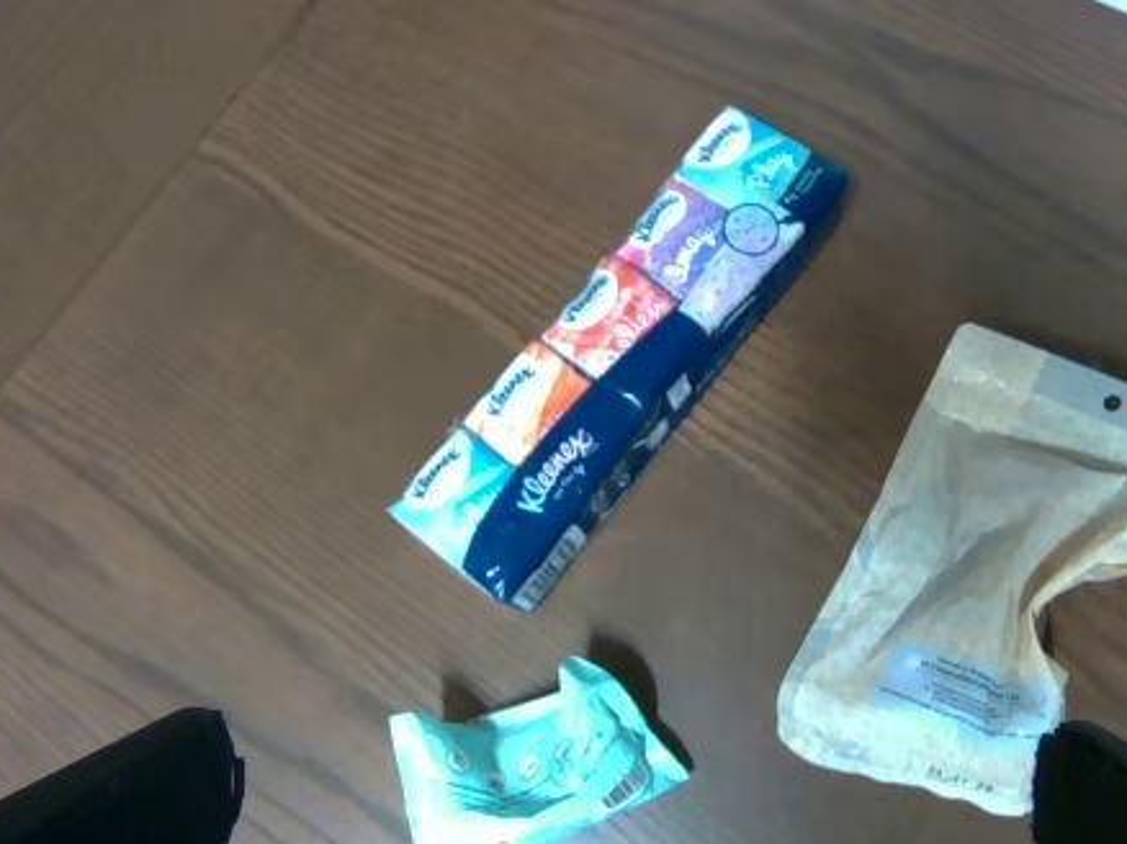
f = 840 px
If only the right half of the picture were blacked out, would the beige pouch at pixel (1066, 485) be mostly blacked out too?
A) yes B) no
A)
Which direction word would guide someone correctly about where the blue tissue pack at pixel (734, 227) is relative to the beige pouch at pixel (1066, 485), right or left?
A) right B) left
B)
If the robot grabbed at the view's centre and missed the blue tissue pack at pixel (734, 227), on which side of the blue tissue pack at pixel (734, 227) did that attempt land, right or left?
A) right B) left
B)
